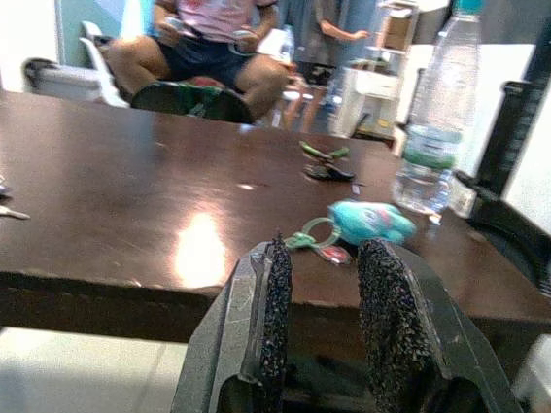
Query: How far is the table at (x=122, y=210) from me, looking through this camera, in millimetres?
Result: The depth is 454 millimetres.
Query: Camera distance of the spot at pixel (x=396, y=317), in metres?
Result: Depth: 0.077 metres.
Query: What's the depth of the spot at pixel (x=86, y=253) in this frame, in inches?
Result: The depth is 14.3 inches.
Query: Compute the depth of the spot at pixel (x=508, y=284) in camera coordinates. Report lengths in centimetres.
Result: Somewhere near 40.1 centimetres.
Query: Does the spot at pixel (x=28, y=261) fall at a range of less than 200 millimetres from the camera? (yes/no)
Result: no
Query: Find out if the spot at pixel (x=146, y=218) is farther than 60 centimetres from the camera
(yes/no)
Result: no
